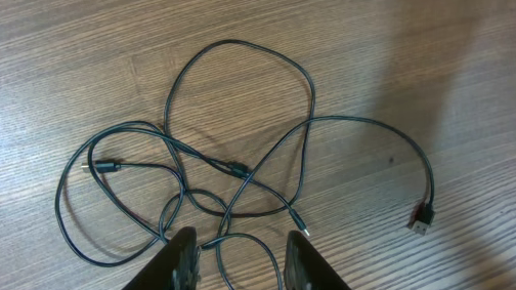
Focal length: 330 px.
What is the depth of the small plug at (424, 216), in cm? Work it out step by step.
Actual size ≈ 3.5 cm
Opposite edges: (416, 233), (430, 205)
Apparent size = √((430 - 416)² + (233 - 205)²) = 31 px
Depth = focal length · actual size / apparent size = 330 · 3.5 / 31 = 37.3 cm
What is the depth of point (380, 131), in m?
0.357
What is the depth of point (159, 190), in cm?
31.1
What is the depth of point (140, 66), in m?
0.308
